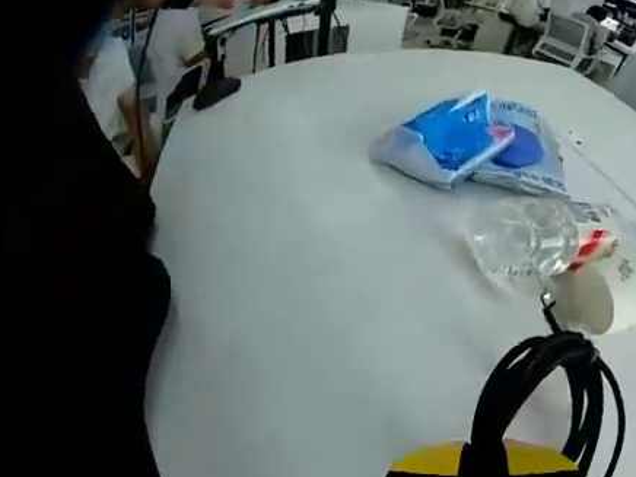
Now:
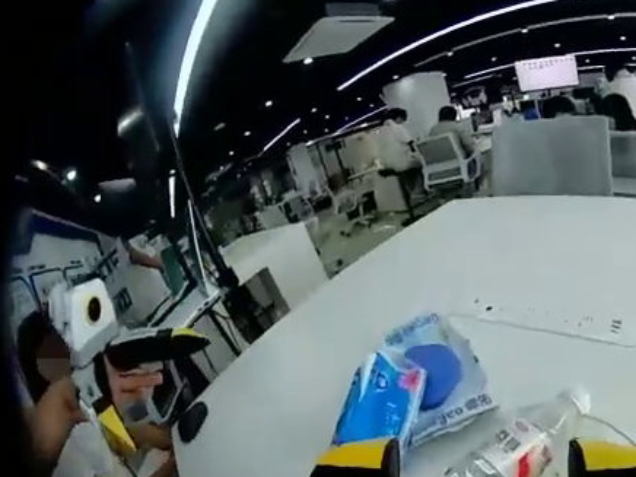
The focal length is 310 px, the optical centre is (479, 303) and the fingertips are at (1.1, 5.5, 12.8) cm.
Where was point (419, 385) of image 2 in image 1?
[504, 140]
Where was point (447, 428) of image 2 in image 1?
[519, 182]
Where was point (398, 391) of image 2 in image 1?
[482, 133]
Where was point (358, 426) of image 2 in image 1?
[433, 129]
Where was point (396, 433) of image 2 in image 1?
[462, 160]
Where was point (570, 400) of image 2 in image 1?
out of view
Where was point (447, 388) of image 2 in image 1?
[524, 161]
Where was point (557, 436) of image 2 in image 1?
[625, 242]
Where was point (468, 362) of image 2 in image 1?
[552, 157]
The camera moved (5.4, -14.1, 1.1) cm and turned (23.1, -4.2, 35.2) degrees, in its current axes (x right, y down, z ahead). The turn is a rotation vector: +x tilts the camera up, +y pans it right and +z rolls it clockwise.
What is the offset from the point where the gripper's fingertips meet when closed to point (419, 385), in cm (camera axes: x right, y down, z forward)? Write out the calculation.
In image 1: (504, 140)
Lens distortion: too large to triangulate
Depth: about 35.1 cm
Right of the camera: about -7.1 cm
Down from the camera: about 9.7 cm
From the fingertips = (right, down, depth) - fingertips = (-7.1, 9.7, 35.1) - (1.1, 5.5, 12.8) = (-8.2, 4.2, 22.3) cm
Between the fingers? no
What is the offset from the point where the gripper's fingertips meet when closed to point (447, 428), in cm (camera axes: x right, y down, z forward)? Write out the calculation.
In image 1: (519, 182)
Lens distortion: too large to triangulate
Depth: about 30.5 cm
Right of the camera: about -3.4 cm
Down from the camera: about 13.0 cm
From the fingertips = (right, down, depth) - fingertips = (-3.4, 13.0, 30.5) - (1.1, 5.5, 12.8) = (-4.5, 7.5, 17.7) cm
Between the fingers? no
